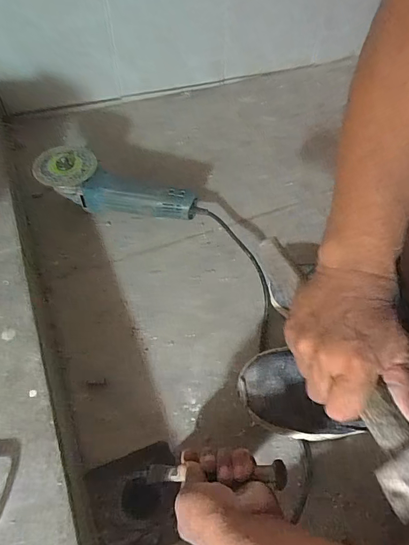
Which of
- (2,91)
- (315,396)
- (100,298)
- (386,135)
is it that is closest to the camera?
(386,135)

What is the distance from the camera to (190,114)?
0.864 meters

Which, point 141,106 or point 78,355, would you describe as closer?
point 78,355

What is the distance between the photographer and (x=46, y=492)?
0.373 meters

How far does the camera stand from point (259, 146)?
32.38 inches

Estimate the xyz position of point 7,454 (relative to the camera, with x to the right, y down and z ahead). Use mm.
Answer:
(-196, 181, 389)

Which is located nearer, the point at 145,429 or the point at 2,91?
the point at 145,429

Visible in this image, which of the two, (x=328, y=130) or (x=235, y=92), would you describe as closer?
(x=328, y=130)

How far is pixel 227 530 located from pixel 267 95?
90.0 centimetres

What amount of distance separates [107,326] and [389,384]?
0.398m

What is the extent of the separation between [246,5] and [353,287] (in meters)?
0.804

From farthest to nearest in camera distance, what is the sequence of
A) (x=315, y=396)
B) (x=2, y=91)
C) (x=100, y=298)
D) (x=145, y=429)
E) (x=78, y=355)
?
1. (x=2, y=91)
2. (x=100, y=298)
3. (x=78, y=355)
4. (x=145, y=429)
5. (x=315, y=396)

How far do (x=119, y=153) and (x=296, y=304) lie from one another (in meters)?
0.582

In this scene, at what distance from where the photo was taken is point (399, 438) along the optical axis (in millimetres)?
288

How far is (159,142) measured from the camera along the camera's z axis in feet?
2.653

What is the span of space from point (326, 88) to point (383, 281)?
799 mm

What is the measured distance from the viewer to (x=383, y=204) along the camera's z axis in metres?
0.320

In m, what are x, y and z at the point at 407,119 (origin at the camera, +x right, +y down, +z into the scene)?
(0.158, -0.120, 0.304)

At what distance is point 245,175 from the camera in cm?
77.5

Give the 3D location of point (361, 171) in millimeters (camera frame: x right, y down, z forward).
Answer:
(131, -84, 324)

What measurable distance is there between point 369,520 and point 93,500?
31.6cm

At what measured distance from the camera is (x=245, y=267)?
639 mm

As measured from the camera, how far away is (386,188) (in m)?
0.321
